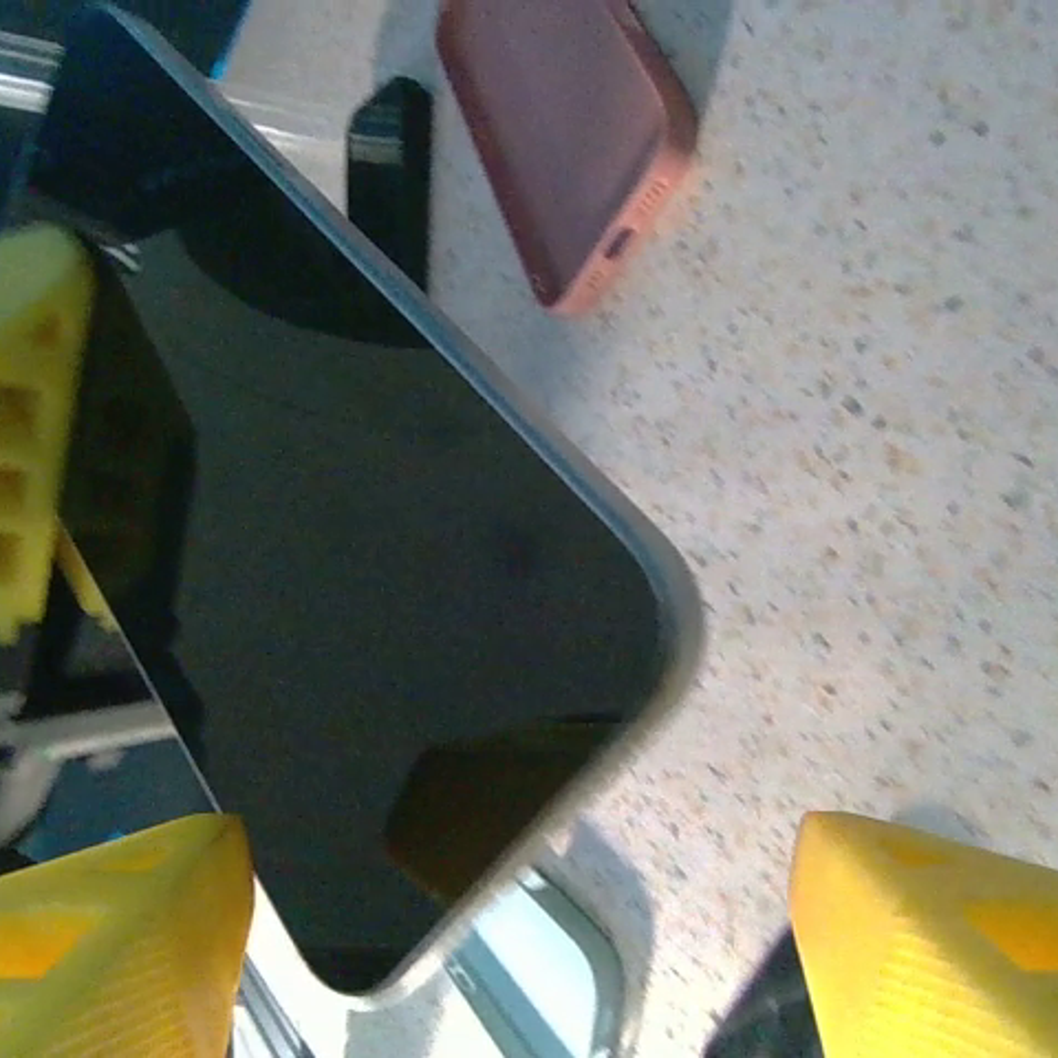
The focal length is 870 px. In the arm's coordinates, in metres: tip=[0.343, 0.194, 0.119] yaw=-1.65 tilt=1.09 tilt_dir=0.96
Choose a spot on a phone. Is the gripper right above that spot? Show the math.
Phone: pixel (404, 627)
Spot straight below the gripper: (520, 858)
Offset right in the picture ≈ -0.010 m
Offset up in the picture ≈ 0.024 m
Picture right, in the arm's axes = (cos(yaw), sin(yaw)) = (cos(-1.65), sin(-1.65)) = (-0.079, -0.997)
Picture up, in the arm's axes = (-sin(yaw), cos(yaw)) = (0.997, -0.079)
Move = offset right × picture right + offset up × picture up = -0.010 × (-0.079, -0.997) + 0.024 × (0.997, -0.079) = (0.025, 0.008) m
Target = tip + move = (0.343, 0.194) + (0.025, 0.008) = (0.368, 0.202) m
Length of the move = √(0.025² + 0.008²) = 0.026 m
Lined up (within 0.02 m)? 0.026 ≥ 0.02, so no
